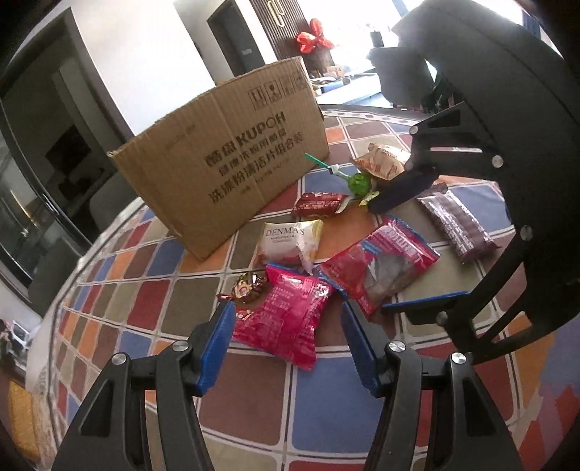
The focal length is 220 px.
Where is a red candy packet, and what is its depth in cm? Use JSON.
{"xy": [281, 328], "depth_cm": 13.1}
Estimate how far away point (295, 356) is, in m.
0.131
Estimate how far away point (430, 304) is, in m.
0.100
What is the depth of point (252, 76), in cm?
17.1
